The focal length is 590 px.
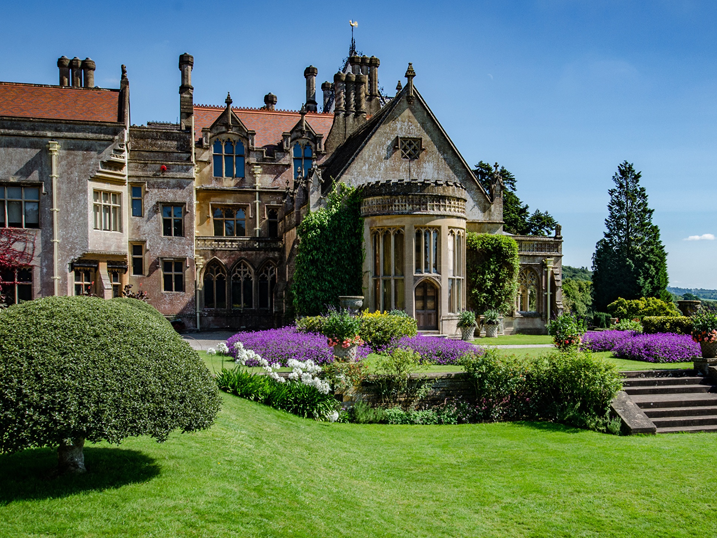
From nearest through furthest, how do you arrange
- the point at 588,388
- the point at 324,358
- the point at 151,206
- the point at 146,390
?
the point at 146,390 → the point at 588,388 → the point at 324,358 → the point at 151,206

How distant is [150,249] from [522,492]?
2353 centimetres

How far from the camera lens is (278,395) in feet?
42.7

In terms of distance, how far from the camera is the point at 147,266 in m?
28.5

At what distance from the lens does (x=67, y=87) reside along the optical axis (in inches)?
1088

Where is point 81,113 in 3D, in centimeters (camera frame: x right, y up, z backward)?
(-1209, 680, -2622)

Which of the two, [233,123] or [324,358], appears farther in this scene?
[233,123]

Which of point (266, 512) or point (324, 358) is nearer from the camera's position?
point (266, 512)

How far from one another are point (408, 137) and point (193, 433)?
62.1ft

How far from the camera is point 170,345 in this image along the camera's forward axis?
7443 millimetres

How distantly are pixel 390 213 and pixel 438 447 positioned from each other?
485 inches

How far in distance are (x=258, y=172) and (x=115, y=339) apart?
26.0 metres

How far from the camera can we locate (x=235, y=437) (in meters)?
9.91

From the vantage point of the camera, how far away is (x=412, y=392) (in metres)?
14.1

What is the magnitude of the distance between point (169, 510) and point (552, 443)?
7.81 metres

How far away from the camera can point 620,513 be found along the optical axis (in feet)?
27.5

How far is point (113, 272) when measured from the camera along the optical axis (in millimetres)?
26983

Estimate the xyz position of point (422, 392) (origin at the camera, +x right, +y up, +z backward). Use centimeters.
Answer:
(152, -293, -1400)

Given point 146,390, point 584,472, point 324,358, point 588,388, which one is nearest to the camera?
point 146,390

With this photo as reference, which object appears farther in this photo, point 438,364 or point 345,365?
point 438,364

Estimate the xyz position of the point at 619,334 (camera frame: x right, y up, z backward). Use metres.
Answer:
(9.02, -2.25, -20.10)

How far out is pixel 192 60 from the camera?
29.8m

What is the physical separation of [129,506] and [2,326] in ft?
8.09
